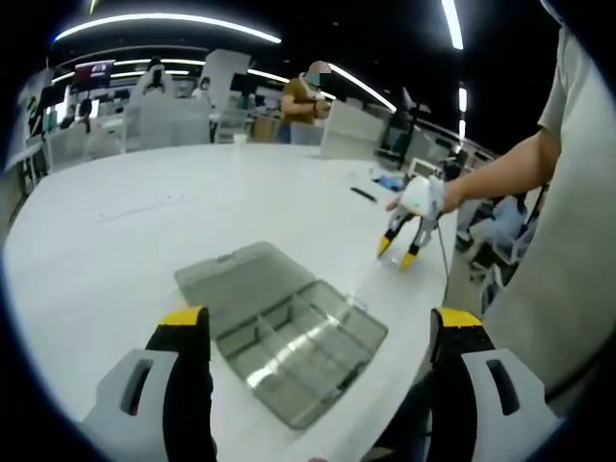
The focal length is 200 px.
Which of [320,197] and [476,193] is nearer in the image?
[476,193]

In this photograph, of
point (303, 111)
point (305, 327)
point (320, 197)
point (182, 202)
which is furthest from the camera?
point (303, 111)

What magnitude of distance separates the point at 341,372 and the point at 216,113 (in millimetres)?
3146

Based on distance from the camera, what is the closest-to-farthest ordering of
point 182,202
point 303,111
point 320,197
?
point 182,202
point 320,197
point 303,111

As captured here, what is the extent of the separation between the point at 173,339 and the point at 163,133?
1191 mm

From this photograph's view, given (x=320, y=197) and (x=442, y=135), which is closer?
(x=320, y=197)

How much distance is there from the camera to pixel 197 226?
14.14 inches

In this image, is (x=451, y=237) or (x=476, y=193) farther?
(x=451, y=237)

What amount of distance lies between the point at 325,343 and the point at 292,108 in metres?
1.610

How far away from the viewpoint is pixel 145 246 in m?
0.264

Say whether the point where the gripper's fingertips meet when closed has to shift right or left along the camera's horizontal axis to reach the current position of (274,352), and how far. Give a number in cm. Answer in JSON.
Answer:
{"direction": "left", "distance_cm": 4.7}

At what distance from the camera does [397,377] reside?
0.197 metres

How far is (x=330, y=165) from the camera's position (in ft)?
3.624

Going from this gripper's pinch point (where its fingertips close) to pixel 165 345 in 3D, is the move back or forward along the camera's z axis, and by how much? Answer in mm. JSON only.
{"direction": "back", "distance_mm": 69}

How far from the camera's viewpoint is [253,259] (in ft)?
1.019

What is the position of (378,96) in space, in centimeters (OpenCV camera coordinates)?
(152.9, -314.0, 419.5)

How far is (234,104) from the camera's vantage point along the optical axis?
125.81 inches

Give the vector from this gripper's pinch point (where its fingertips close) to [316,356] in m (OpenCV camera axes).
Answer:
(0.002, 0.111, 0.087)

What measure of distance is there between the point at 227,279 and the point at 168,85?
4.984 metres

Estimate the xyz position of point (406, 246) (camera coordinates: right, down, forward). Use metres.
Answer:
(0.240, 0.062, 0.509)

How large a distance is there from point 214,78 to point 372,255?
5109mm

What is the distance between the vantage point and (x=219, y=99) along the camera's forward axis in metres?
3.613

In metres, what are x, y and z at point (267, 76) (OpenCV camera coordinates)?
(-1.176, -3.473, 3.815)

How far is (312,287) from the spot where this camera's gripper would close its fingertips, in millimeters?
140

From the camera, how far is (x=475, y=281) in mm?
1812

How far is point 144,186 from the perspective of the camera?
1.383ft

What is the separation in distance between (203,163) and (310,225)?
51.3 centimetres
